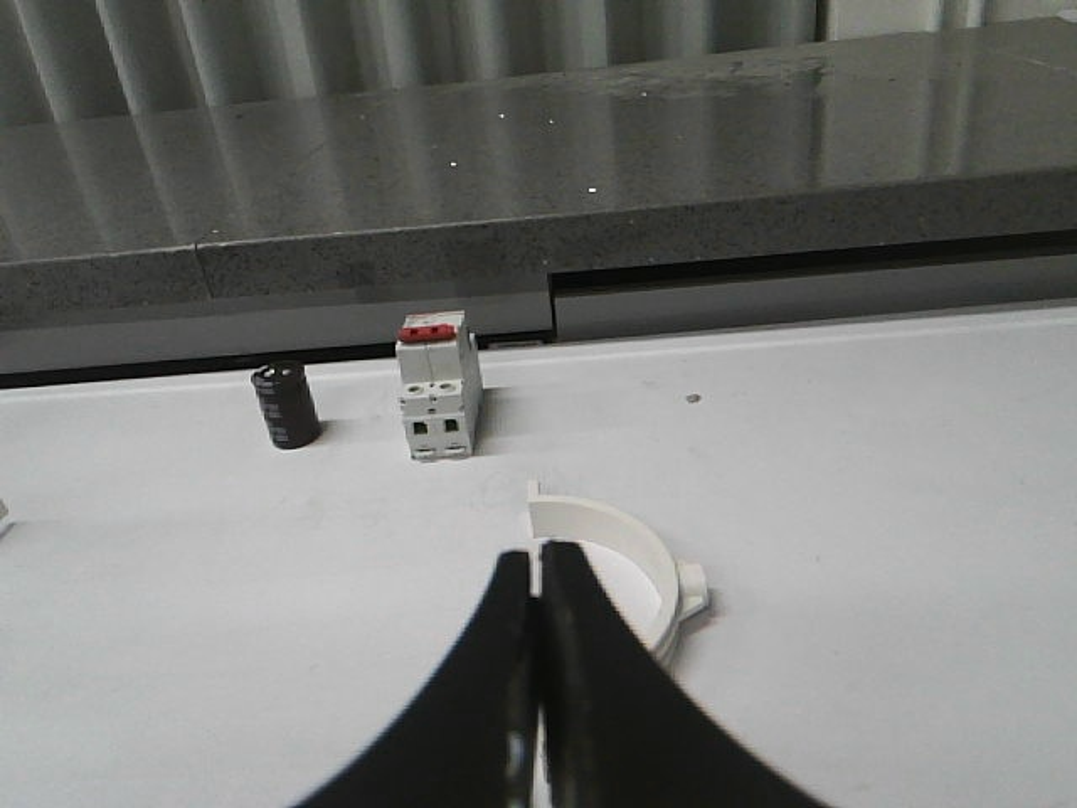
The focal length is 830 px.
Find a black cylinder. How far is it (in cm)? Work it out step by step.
Position in the image: (286, 403)
Edge pixels: (273, 362), (301, 445)
Span in the image = √((301 − 273)² + (445 − 362)²) = 88 px
Physical span ≈ 5.2 cm
Depth = focal length × physical span ÷ span in the image = 830 × 5.2 ÷ 88 = 49.0 cm
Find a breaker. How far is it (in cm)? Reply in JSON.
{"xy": [435, 344], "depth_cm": 45.8}
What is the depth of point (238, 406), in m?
0.554
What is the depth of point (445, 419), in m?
0.461
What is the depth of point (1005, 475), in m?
0.409
